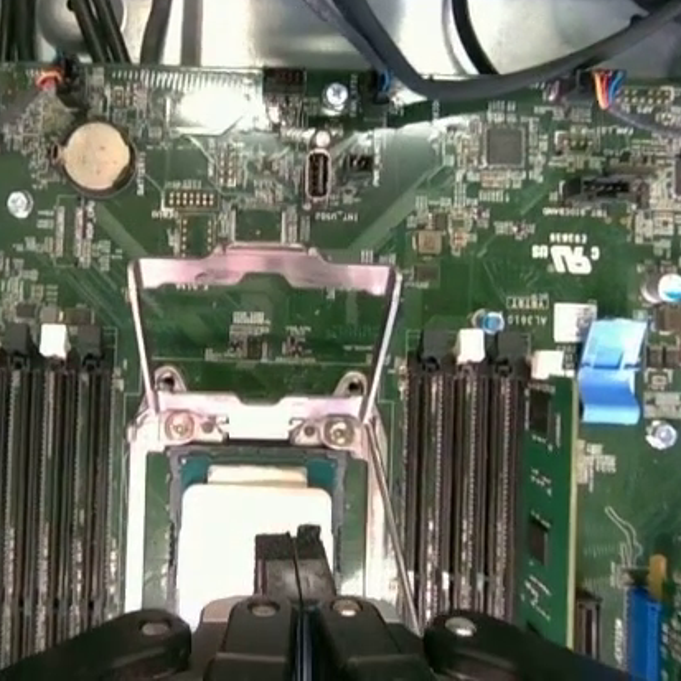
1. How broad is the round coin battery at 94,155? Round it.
about 2cm
